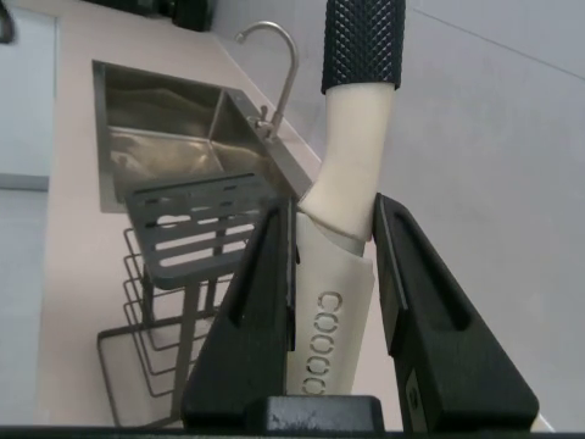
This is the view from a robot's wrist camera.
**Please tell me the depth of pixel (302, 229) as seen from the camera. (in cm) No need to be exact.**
Somewhere near 11 cm.

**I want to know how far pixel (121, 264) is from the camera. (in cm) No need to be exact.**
About 56 cm from the camera.

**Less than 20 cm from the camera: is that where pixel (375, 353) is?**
No.

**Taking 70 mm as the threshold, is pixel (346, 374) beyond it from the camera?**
Yes.

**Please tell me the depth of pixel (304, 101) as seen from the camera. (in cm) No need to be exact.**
105 cm or so.

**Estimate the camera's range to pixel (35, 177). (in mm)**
Approximately 1603 mm.

